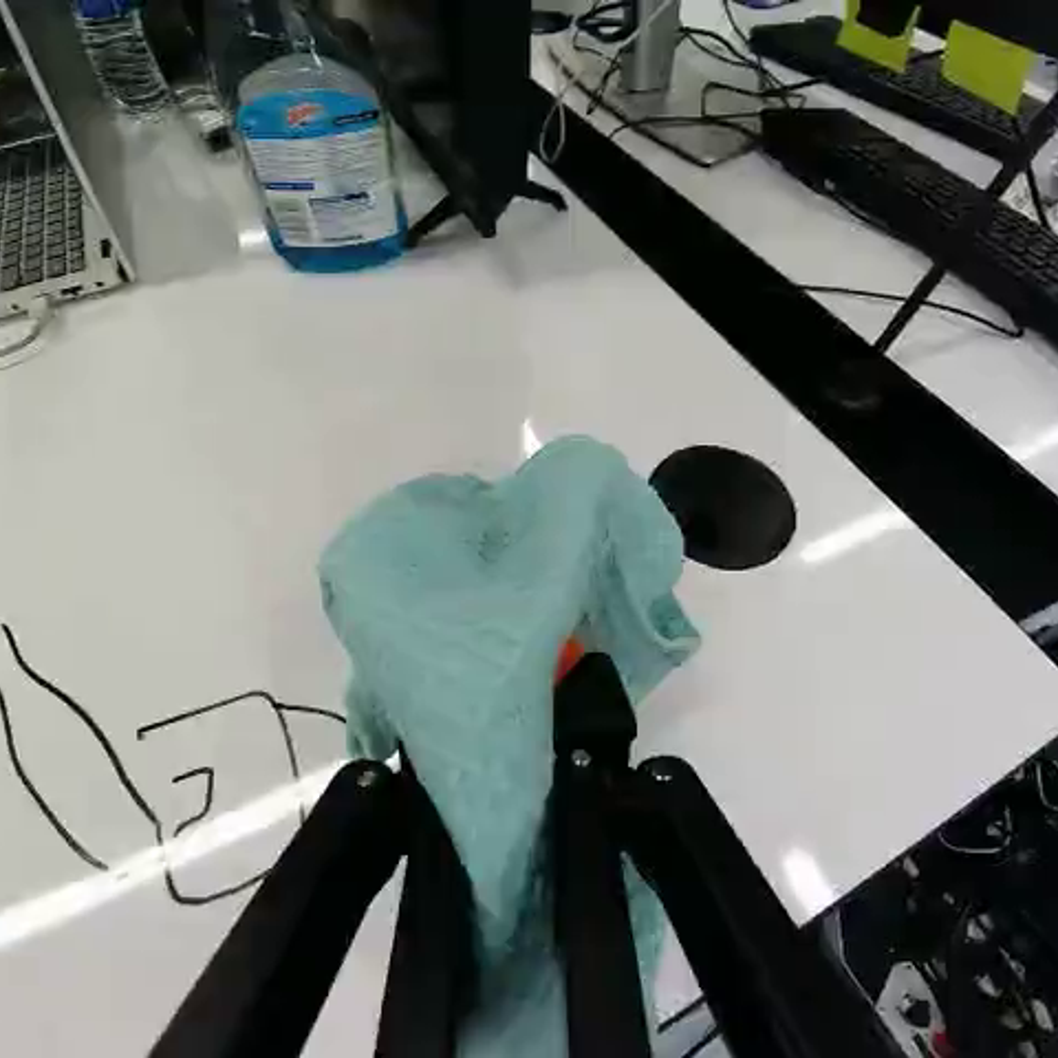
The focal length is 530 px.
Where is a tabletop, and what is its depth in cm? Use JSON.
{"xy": [234, 486], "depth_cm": 32.4}
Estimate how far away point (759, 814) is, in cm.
23.6
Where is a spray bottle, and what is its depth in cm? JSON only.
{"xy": [322, 155], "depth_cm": 36.2}
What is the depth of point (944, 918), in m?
0.716
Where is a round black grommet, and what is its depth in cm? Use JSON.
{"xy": [726, 508], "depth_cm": 31.8}
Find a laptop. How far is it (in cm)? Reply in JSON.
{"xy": [25, 219], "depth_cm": 44.2}
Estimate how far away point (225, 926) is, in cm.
21.4
